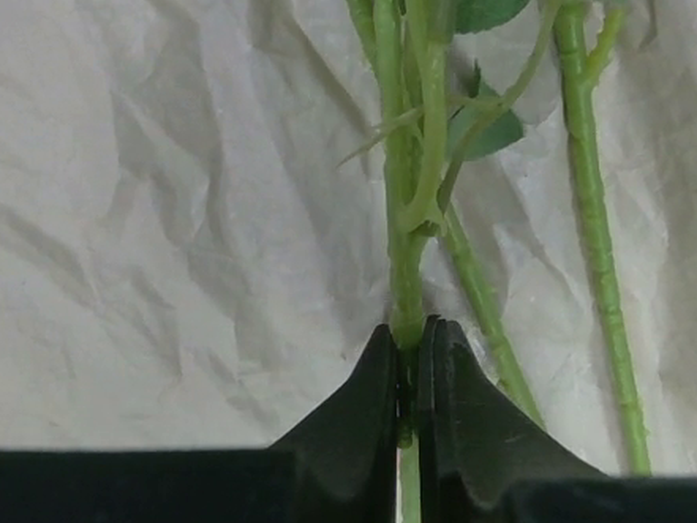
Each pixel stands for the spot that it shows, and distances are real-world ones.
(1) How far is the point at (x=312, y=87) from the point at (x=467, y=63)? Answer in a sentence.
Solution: From the point at (x=312, y=87) to the point at (x=467, y=63) it is 0.029 m.
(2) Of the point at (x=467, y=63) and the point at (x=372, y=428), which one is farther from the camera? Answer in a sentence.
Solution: As for the point at (x=372, y=428) and the point at (x=467, y=63), the farther away is the point at (x=467, y=63).
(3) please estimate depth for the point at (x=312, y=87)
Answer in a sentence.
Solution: The camera is separated from the point at (x=312, y=87) by 0.126 m.
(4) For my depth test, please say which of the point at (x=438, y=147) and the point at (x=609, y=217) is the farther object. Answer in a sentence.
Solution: Of the point at (x=438, y=147) and the point at (x=609, y=217), the one with the larger depth is the point at (x=609, y=217).
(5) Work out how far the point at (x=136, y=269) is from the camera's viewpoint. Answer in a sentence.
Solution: The point at (x=136, y=269) appears at a camera distance of 0.140 m.
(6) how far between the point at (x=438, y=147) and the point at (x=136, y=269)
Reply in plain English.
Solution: Straight-line distance, the point at (x=438, y=147) to the point at (x=136, y=269): 0.068 m.
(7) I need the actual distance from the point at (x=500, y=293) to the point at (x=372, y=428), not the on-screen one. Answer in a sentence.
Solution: As the crow flies, the point at (x=500, y=293) to the point at (x=372, y=428) is 0.066 m.
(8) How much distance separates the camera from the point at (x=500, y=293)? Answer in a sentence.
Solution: The depth of the point at (x=500, y=293) is 0.146 m.
